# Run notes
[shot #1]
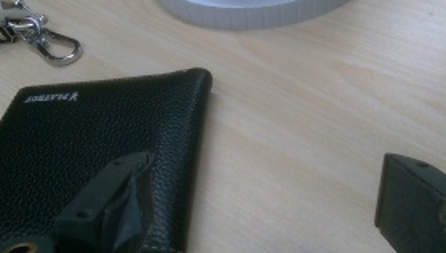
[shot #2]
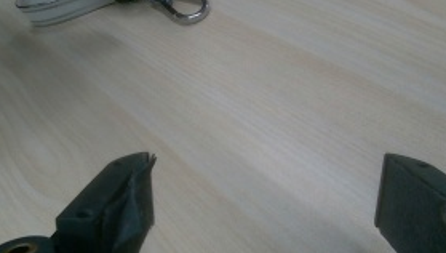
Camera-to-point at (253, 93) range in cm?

~17.4 centimetres

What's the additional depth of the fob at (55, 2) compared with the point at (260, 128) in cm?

~8.0 centimetres

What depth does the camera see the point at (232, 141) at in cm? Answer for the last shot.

~16.3 centimetres

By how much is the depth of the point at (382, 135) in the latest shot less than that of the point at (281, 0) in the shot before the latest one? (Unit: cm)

7.4 centimetres

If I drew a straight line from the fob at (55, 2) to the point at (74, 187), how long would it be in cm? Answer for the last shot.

~13.8 centimetres

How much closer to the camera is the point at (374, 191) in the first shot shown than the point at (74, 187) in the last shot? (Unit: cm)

2.5 centimetres

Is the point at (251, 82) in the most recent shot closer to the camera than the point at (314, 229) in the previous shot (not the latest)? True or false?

false

